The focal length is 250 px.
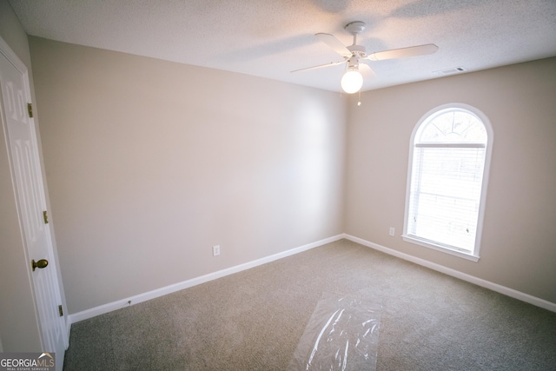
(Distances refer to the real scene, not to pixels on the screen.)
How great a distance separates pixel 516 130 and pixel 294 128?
8.29 feet

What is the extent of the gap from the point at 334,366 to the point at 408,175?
2742 millimetres

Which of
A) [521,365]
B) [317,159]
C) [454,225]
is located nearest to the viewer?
[521,365]

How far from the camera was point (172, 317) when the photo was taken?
245cm

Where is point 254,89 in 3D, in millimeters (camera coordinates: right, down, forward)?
(-296, -1228, 3203)

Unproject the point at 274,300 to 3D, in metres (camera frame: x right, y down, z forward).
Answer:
(-0.04, 1.26, 2.74)

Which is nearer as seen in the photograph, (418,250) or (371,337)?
(371,337)

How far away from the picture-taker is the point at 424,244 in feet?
11.6

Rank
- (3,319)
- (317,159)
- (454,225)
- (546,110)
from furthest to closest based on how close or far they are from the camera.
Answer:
1. (317,159)
2. (454,225)
3. (546,110)
4. (3,319)

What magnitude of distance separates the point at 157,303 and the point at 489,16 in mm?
3749

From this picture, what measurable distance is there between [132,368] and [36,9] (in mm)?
2568

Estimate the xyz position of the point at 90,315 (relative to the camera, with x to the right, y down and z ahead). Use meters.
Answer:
(-1.83, 1.27, 2.43)

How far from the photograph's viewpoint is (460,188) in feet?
10.5

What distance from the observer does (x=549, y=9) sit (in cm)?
159

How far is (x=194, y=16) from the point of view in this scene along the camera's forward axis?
1702 millimetres

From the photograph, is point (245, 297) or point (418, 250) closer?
point (245, 297)

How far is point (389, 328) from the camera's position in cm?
229

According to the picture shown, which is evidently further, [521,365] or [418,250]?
[418,250]

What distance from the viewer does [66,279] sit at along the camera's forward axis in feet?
7.55

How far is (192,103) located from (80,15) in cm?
119

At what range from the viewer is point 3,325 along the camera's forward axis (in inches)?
43.2

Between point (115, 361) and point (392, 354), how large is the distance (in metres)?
2.18

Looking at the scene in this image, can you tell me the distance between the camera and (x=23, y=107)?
1694mm
